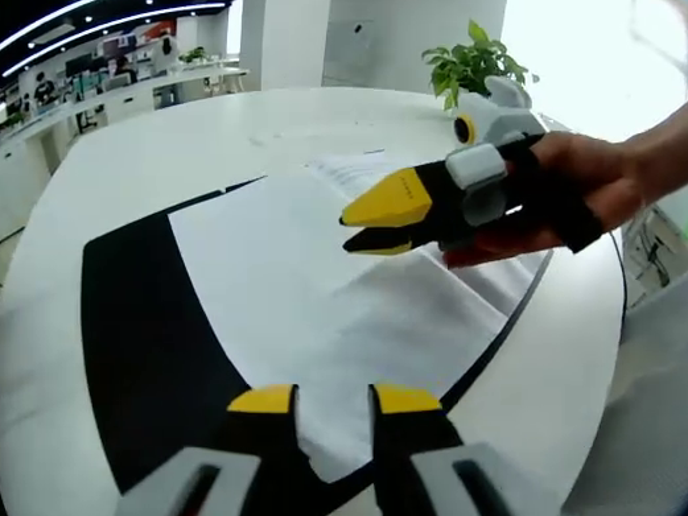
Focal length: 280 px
<question>How much is the distance from pixel (x=365, y=465) to pixel (x=402, y=293) in centimetres?</question>
<answer>About 13 centimetres.</answer>
<question>How much is the distance from pixel (x=494, y=364) to pixel (x=324, y=392) in centimetres?</question>
<answer>About 13 centimetres.</answer>
<question>How much is the distance from pixel (x=412, y=38) to pixel (x=110, y=310) in centimetres?</question>
<answer>About 311 centimetres.</answer>
<question>What's the range from the camera to pixel (x=412, y=38) in centimetres?</question>
<answer>Maybe 211 centimetres.</answer>
<question>distance camera pixel (x=110, y=310)
Use centimetres.</question>
<answer>That's 16 centimetres.</answer>
